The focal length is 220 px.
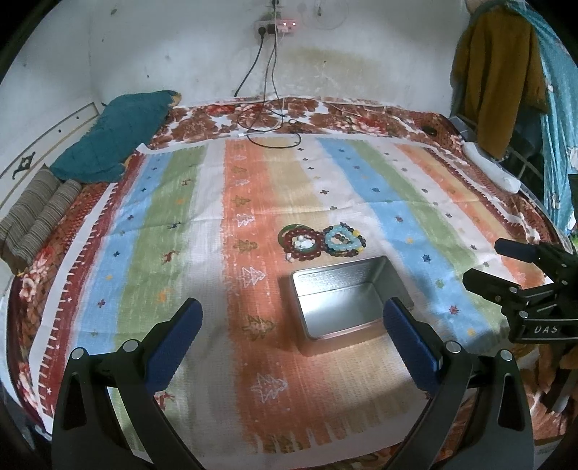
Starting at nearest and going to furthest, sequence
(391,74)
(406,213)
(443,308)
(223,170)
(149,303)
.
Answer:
(149,303)
(443,308)
(406,213)
(223,170)
(391,74)

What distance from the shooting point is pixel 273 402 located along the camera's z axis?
0.668ft

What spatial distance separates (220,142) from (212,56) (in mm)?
521

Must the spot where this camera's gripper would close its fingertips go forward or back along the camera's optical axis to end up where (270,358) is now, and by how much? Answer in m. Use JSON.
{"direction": "forward", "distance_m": 0.114}

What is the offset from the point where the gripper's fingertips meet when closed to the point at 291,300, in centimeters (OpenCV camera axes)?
(-0.2, 5.3, 17.8)

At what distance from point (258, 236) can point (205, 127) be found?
2.066 feet

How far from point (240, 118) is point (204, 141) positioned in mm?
211

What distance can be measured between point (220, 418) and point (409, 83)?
1498 millimetres

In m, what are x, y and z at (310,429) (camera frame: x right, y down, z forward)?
(0.020, 0.212, 0.178)

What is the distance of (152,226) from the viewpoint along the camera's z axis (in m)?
0.394

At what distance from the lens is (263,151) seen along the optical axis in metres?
0.628

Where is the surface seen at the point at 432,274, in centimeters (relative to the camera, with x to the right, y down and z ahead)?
(26.0, 6.6, 35.1)

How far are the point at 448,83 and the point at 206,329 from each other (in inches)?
65.14

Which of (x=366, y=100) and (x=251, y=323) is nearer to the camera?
(x=251, y=323)

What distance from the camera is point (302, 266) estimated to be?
357 millimetres

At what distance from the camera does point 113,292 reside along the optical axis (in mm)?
277

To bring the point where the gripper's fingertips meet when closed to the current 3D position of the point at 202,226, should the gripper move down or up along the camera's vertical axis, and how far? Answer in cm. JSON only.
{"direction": "up", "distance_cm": 5.7}

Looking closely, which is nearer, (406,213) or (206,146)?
(406,213)

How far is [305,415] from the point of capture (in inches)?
7.58

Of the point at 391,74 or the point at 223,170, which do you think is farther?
the point at 391,74

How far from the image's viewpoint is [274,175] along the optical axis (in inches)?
21.27

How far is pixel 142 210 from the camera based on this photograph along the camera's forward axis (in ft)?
1.395

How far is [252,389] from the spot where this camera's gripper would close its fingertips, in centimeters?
17.0

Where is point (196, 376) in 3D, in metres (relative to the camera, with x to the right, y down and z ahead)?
(-0.117, 0.168, 0.214)

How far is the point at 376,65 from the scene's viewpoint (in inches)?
32.82

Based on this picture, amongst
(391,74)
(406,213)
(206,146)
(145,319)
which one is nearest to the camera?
(145,319)

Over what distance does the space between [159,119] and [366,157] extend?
0.843 m
